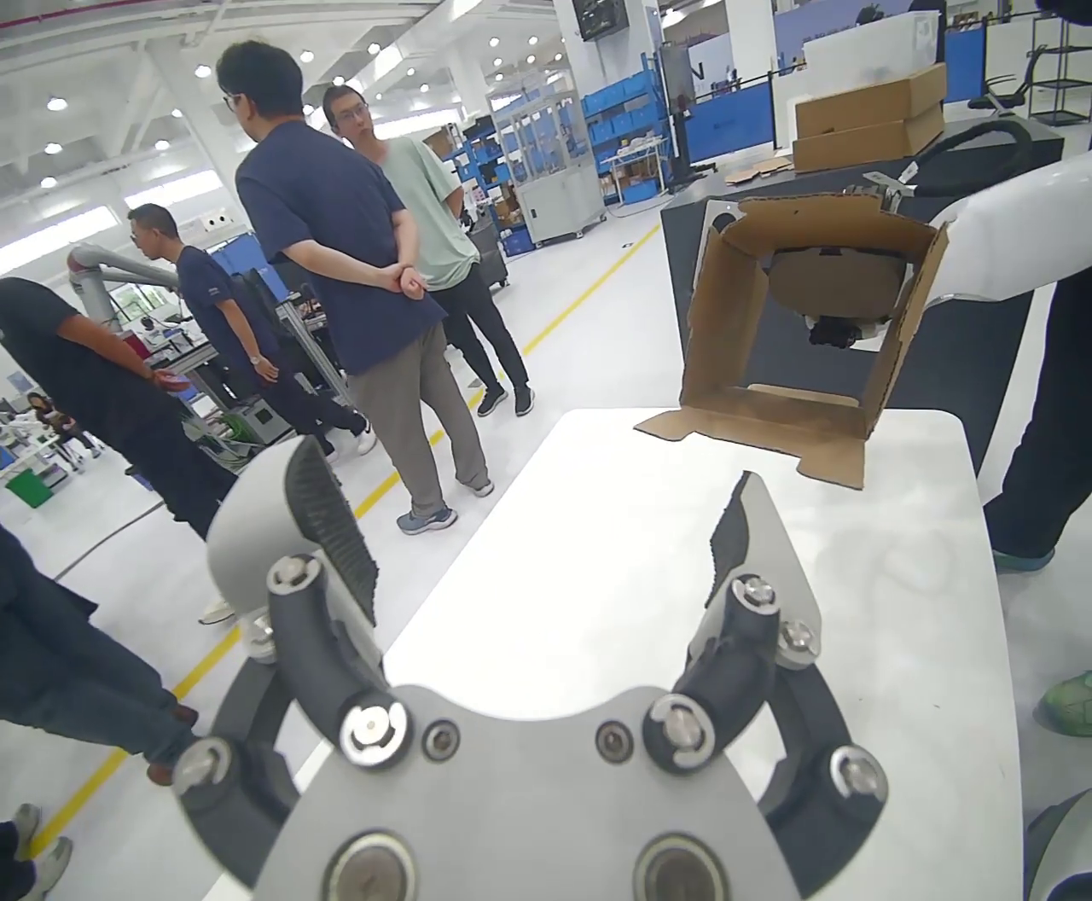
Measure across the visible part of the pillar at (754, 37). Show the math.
Real size ≈ 56.2 cm
Endpoints: (730, 41), (775, 34)
Size in pixels = sqrt((775 - 730)^2 + (41 - 34)^2) = 46 px
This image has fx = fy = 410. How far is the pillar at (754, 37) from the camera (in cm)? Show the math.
Distance from the camera = focal length * real size / size in pixels = 410 * 56.2 / 46 = 500.9 cm
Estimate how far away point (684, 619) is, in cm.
42.3
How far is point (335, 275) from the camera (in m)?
1.099
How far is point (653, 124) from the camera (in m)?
4.868
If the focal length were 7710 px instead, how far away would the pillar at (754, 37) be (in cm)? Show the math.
Distance from the camera = focal length * real size / size in pixels = 7710 * 56.2 / 46 = 9419.6 cm
